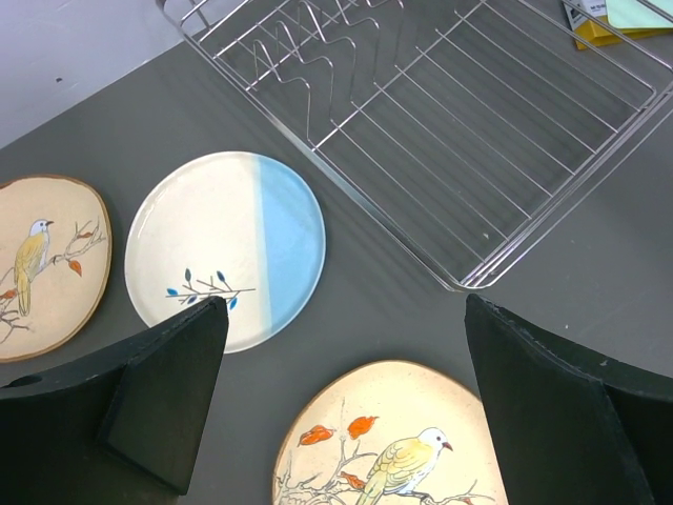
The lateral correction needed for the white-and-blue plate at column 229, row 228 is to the left.
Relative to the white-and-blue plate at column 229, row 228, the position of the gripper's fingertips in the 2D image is lower.
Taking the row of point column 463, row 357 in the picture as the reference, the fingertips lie above it.
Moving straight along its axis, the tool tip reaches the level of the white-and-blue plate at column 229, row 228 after 20.6 cm.
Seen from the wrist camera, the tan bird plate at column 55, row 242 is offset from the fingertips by 31.1 cm to the left.
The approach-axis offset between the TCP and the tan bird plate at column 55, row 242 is 20.5 cm.
